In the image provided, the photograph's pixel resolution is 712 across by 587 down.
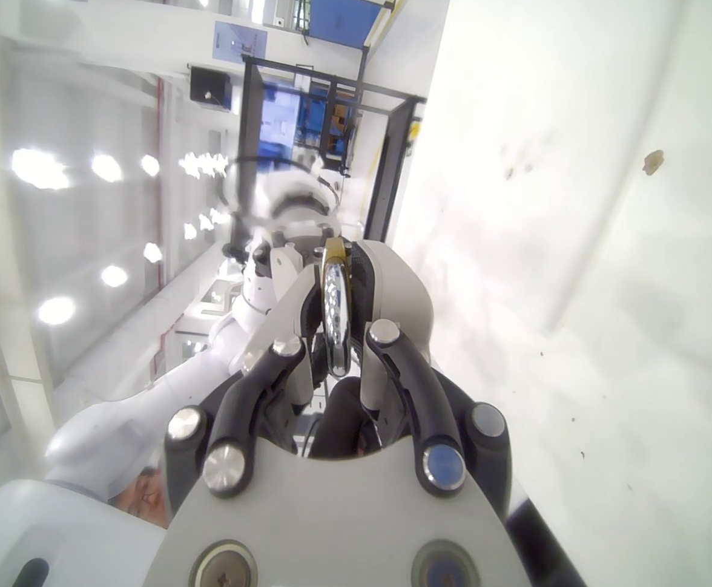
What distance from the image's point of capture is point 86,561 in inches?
10.26

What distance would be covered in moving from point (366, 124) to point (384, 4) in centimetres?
104.2

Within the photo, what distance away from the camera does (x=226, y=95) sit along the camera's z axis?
3.126 meters

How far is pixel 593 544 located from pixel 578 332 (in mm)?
129

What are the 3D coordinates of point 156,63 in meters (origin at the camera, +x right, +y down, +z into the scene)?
(-2.253, -2.585, 2.869)

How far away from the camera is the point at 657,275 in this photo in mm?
156

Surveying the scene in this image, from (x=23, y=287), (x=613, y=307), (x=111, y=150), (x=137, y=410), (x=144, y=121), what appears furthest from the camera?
(x=144, y=121)

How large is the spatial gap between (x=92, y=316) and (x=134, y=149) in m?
2.662

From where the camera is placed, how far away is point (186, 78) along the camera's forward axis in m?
3.093

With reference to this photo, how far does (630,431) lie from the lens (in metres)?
0.164

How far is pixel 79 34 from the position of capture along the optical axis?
2.589 metres

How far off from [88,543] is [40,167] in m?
4.754

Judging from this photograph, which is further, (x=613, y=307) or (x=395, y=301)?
(x=613, y=307)

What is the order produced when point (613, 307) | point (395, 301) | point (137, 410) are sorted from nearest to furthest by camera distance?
point (395, 301)
point (613, 307)
point (137, 410)

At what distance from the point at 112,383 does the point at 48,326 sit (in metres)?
1.241

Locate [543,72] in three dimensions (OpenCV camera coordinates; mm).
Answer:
(165, -192, 235)

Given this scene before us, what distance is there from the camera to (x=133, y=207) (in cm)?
433.2

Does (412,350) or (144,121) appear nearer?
(412,350)

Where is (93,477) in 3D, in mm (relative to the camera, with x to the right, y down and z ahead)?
(-370, 262, 386)

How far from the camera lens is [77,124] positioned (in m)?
3.192

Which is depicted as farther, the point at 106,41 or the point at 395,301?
the point at 106,41

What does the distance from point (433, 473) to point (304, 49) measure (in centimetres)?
404.7

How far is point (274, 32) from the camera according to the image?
288.1cm
